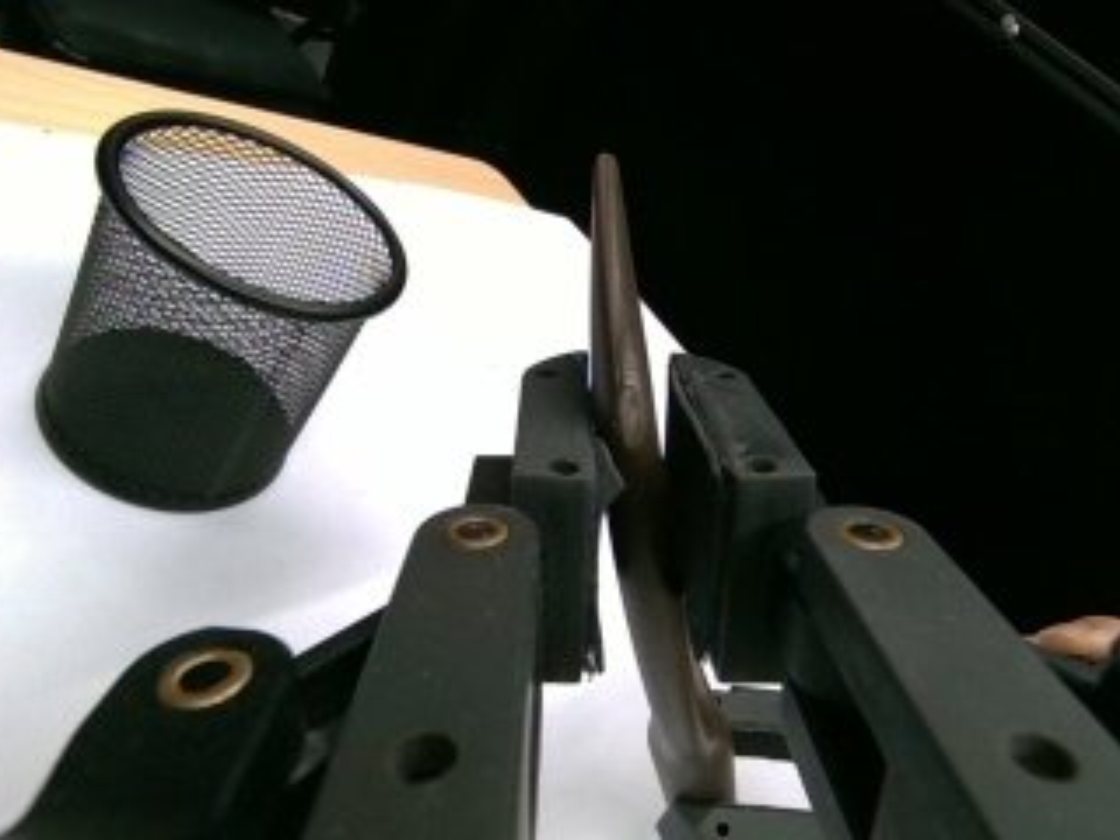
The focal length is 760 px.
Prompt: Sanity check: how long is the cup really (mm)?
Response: 126 mm

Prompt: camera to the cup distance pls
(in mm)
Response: 204 mm

